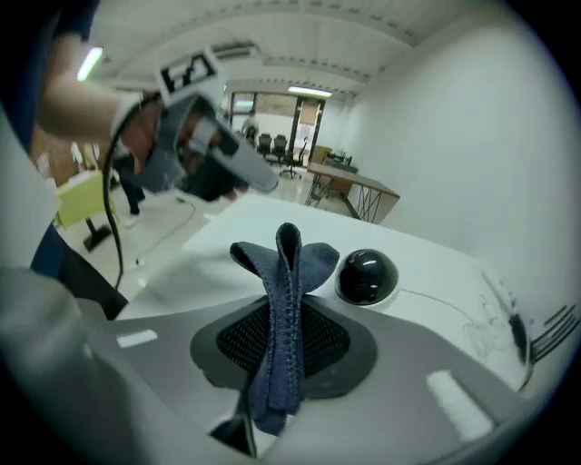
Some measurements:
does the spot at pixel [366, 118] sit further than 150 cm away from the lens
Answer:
yes
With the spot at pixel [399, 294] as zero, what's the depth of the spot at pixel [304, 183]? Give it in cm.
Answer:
Along the viewing axis, the spot at pixel [304, 183] lies beyond the spot at pixel [399, 294] by 323.3 cm.
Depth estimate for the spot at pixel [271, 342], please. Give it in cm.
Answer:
Looking through the camera, the spot at pixel [271, 342] is about 7.6 cm away.
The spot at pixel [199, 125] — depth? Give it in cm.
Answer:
From the lens, the spot at pixel [199, 125] is about 9.9 cm away.
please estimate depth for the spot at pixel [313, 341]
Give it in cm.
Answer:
The camera sees the spot at pixel [313, 341] at a depth of 7.4 cm.
